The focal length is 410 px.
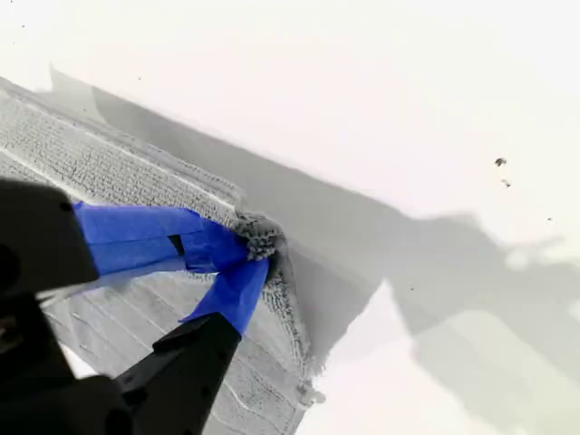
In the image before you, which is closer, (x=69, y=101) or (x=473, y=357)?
(x=473, y=357)

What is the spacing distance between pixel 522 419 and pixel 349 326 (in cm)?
8.6

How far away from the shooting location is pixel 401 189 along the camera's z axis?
0.602ft

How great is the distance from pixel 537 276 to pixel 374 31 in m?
0.12

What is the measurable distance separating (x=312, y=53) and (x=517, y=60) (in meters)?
0.08

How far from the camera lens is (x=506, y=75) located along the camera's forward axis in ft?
0.50

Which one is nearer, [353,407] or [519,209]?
[519,209]

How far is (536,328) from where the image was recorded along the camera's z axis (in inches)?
6.75

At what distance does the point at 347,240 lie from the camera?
0.20 meters

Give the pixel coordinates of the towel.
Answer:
[118,173]

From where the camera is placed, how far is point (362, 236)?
0.20 m

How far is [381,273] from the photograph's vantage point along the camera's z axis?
0.20m

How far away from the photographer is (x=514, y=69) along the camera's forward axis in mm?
151

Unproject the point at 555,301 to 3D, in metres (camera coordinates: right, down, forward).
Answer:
(0.105, 0.034, 0.165)

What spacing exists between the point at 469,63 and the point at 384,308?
0.12 m

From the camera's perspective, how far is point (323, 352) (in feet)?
0.75

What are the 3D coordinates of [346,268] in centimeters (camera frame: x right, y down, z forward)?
(2.7, 2.6, 20.8)
